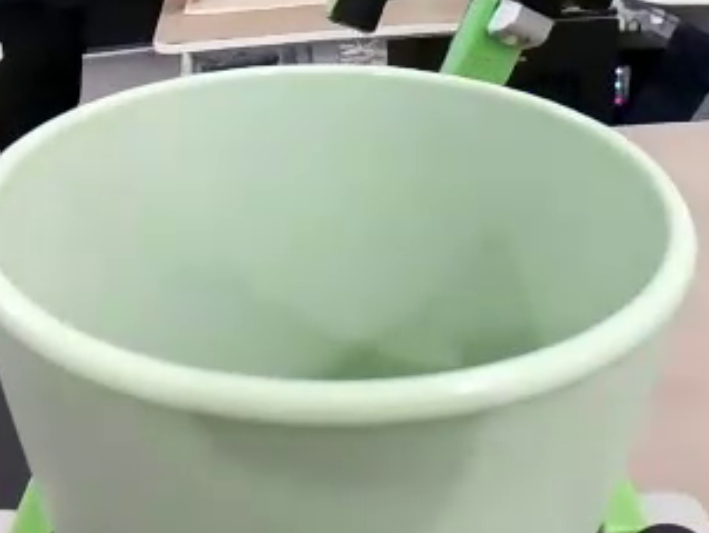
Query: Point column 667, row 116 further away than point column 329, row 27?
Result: Yes.
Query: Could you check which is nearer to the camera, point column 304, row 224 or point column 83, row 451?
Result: Point column 83, row 451.
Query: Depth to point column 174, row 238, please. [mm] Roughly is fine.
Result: 126 mm.
